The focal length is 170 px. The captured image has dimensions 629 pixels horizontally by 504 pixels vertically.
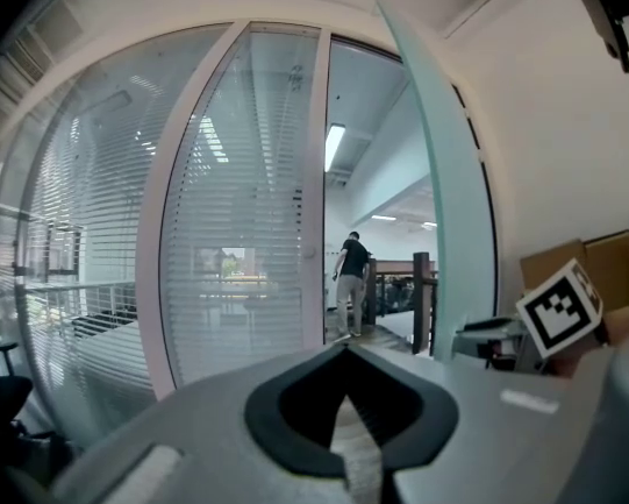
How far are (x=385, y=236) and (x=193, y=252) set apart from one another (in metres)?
3.830

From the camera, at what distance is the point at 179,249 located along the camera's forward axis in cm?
37.9

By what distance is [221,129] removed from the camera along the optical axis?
417 mm

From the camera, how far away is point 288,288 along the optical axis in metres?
0.409

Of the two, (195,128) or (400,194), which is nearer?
(195,128)

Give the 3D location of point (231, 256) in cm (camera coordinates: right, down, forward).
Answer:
(-19.5, 1.0, 39.8)

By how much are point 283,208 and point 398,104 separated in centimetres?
295.9

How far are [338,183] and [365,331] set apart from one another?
3.342 metres

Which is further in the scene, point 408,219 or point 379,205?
point 408,219

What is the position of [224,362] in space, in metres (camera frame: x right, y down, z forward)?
(-0.228, 0.270, 0.371)

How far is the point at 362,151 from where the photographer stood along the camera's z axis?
10.481ft

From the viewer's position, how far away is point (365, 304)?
118.45 inches

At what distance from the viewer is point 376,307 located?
2.973 meters

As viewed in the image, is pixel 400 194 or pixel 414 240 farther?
pixel 414 240

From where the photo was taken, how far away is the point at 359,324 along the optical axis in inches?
107.36

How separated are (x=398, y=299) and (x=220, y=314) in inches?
144.48

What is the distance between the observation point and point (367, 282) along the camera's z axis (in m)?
3.014
